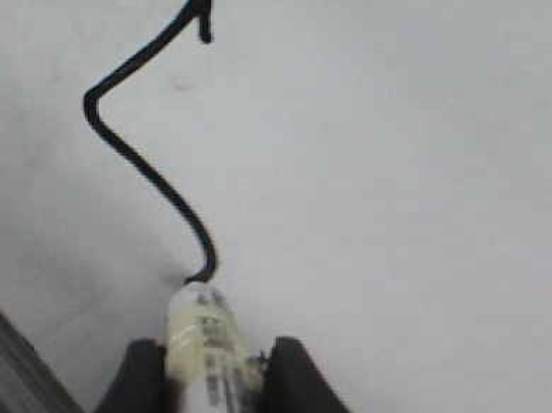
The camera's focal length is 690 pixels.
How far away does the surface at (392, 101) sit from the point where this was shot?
0.172 metres

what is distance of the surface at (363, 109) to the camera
0.175 metres

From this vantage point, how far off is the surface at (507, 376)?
0.173 metres

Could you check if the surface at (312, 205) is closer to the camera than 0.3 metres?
Yep

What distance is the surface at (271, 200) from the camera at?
0.183 metres

